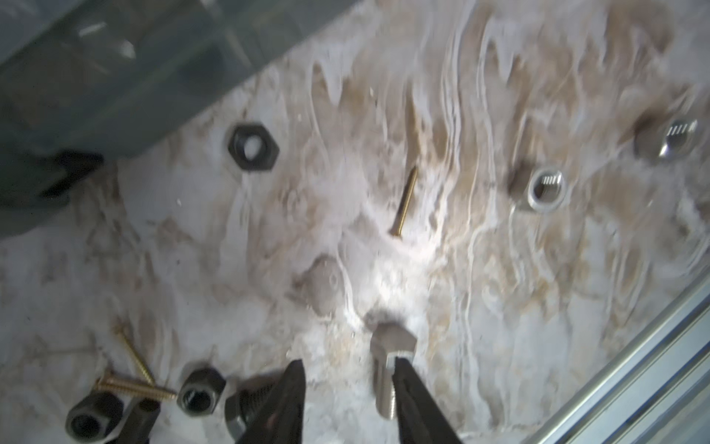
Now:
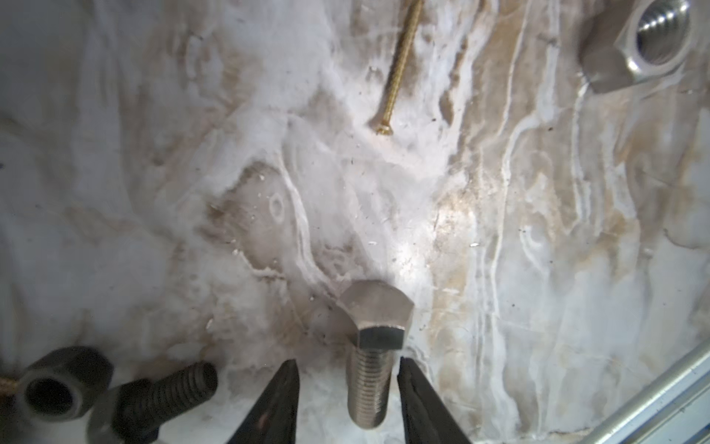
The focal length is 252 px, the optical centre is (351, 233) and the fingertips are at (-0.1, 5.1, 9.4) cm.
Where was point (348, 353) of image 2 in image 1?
[375, 370]
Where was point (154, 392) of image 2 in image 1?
[258, 397]
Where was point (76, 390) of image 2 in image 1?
[212, 396]
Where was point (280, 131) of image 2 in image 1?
[337, 237]
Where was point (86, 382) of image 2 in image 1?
[217, 391]
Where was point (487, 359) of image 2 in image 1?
[466, 373]
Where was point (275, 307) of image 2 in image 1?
[330, 341]
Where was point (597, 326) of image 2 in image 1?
[538, 350]
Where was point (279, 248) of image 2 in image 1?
[334, 304]
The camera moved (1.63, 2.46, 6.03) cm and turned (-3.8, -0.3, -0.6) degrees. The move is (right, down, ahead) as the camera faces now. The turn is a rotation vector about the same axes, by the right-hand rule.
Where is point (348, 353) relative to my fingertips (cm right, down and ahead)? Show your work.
Same point in image 1: (375, 370)
Lens distortion: small
Corrected for the turn = (375, 370) rotated by (3.8, 0.3, 0.6) degrees = (374, 349)
Parallax in x = 374 − 348 = 26 px
Pixels from centre = 374 − 351 = 23 px
Depth = (focal length × move right − pixels from centre × move ahead) / parallax = (252 × 1.63 − 23 × 6.03) / 26 = (410.76 − 138.69) / 26 = 272.07 / 26 = 10.5 cm
Right of the camera ≈ -0.1 cm
Down from the camera ≈ 4.7 cm
Offset = (right, down, depth) − fingertips = (-0.1, 4.7, 10.5) − (-0.1, 5.1, 9.4) = (0.0, -0.4, 1.1) cm
Would closing now pinch that exact spot? maybe
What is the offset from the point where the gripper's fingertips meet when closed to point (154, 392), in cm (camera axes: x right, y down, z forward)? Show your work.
Same point in image 1: (258, 397)
Lens distortion: small
Corrected for the turn = (258, 397) rotated by (3.8, 0.3, 0.6) degrees = (262, 373)
Parallax in x = 262 − 154 = 108 px
Pixels from centre = 262 − 351 = -89 px
Depth = (focal length × move right − pixels from centre × move ahead) / parallax = (252 × 1.63 − (-89) × 6.03) / 108 = (410.76 − (-536.67)) / 108 = 947.43 / 108 = 8.8 cm
Right of the camera ≈ -6.9 cm
Down from the camera ≈ 5.2 cm
Offset = (right, down, depth) − fingertips = (-6.9, 5.2, 8.8) − (-0.1, 5.1, 9.4) = (-6.8, 0.1, -0.6) cm
Would closing now pinch that exact spot? no
